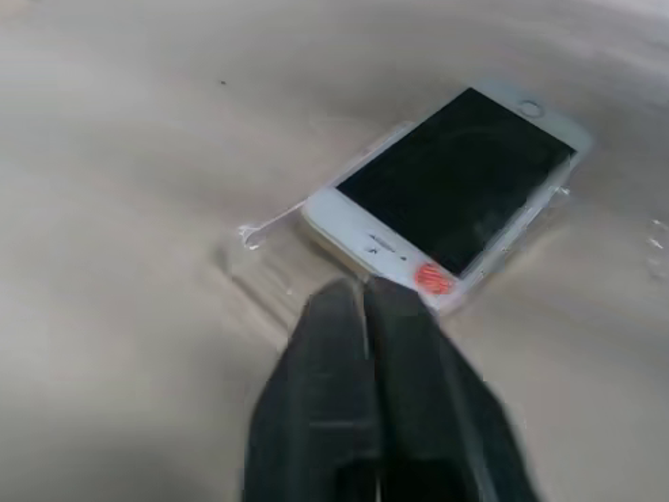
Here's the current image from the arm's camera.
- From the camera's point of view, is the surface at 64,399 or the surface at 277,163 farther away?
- The surface at 277,163.
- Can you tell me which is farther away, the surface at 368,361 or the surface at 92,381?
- The surface at 92,381.
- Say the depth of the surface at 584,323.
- 163 mm.
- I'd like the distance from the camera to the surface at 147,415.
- 115 mm.
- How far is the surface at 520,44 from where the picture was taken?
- 295 mm.
